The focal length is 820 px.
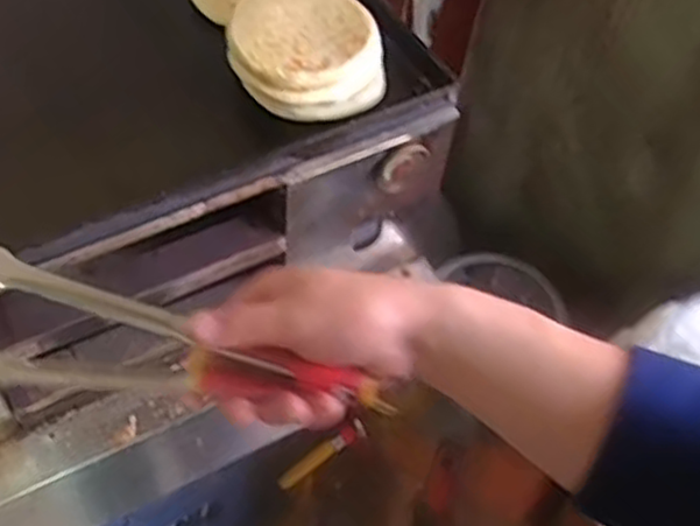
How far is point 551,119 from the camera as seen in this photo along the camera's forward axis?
1.174 metres

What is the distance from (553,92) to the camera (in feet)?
3.772

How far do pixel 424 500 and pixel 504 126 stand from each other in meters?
0.569

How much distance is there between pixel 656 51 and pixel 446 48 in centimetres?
43.6

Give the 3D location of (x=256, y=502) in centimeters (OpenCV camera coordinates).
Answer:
(-17.0, 43.6, 150.0)

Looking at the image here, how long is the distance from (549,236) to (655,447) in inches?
33.06

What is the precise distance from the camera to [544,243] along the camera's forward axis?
1271 mm

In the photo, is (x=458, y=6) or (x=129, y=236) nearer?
(x=129, y=236)

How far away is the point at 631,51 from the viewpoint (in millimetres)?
989

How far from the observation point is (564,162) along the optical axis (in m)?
1.181

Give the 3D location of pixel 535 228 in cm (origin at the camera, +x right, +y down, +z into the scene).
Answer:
(28.3, -5.4, 127.9)

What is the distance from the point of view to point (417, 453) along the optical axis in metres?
1.109

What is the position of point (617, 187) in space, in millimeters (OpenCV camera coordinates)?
(352, -100, 1102)

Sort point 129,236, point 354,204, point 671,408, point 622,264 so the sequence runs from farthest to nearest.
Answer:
point 622,264, point 354,204, point 129,236, point 671,408

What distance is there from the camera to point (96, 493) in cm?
125.1

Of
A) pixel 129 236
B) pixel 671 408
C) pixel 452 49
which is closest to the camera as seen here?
pixel 671 408

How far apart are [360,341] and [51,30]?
23.01 inches

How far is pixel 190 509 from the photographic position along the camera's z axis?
4.642 feet

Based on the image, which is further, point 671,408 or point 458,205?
point 458,205

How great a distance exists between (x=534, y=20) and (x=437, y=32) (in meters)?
0.243

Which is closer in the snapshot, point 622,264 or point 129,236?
point 129,236

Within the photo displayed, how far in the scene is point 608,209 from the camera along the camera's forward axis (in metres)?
1.134

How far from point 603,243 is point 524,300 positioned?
0.139m
